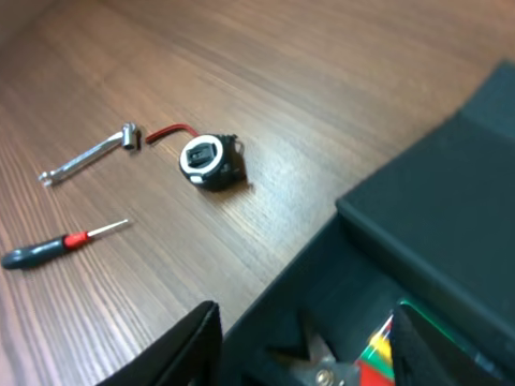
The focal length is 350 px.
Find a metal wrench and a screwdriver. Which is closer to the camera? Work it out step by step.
Metal wrench: at (124, 137), depth ≈ 40.4 cm
Screwdriver: at (29, 256), depth ≈ 36.1 cm
Depths: 36.1 < 40.4
Answer: screwdriver
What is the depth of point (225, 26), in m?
0.472
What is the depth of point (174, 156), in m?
0.395
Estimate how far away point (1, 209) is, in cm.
42.3
